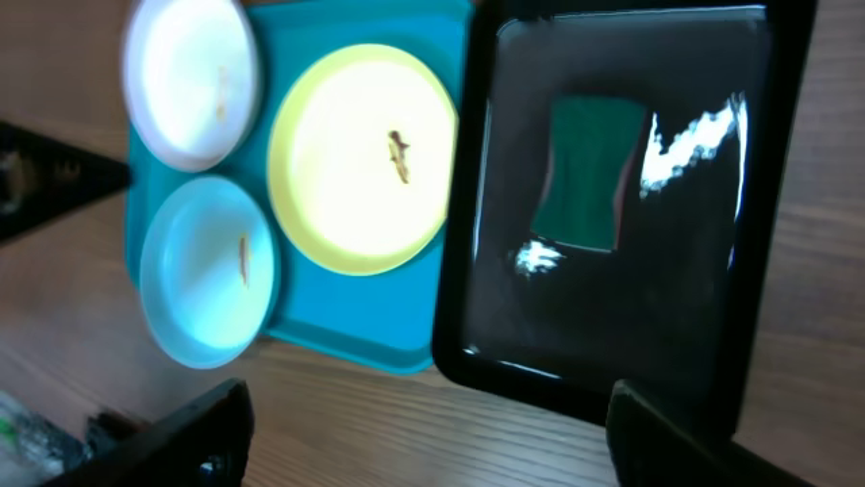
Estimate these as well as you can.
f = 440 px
**sideways and vertical correction to aim the gripper at the green sponge at pixel (596, 126)?
A) 10.4 cm left and 2.3 cm down B) 10.4 cm right and 2.3 cm down C) 10.4 cm left and 2.3 cm up D) 10.4 cm right and 2.3 cm up**
D

**How far am I from the plate at pixel (361, 135), measured at the fingertips?
A) 80.7 cm B) 30.9 cm C) 49.9 cm**
B

**What's the fingertip-to-target distance if the target is the tray at pixel (358, 318)?
A) 13.6 cm B) 29.7 cm**
B

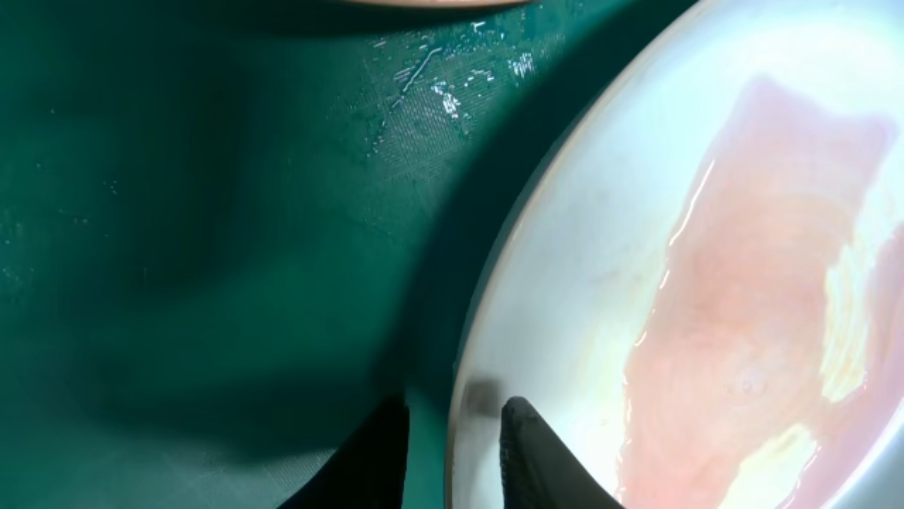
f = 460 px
**sideways and vertical correction to aim the gripper at the wet plate at pixel (688, 316)?
A) 5.6 cm right and 1.2 cm up B) 5.6 cm left and 1.2 cm up**
A

**How far am I from the white plate at pixel (579, 270), measured at the fingertips?
A) 2.2 cm B) 4.1 cm**
B

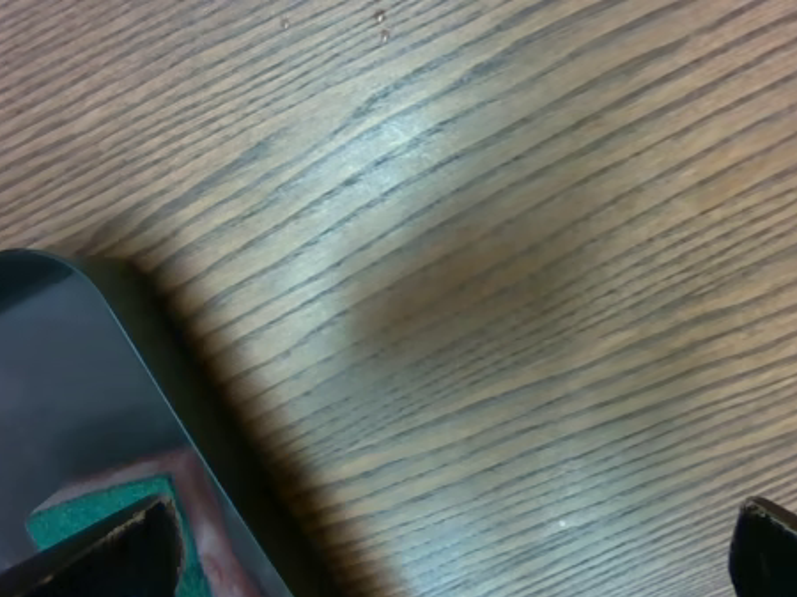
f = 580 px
**How far am I from the green sponge at pixel (55, 523), measured at the fingertips?
A) 9.6 cm B) 18.5 cm**
B

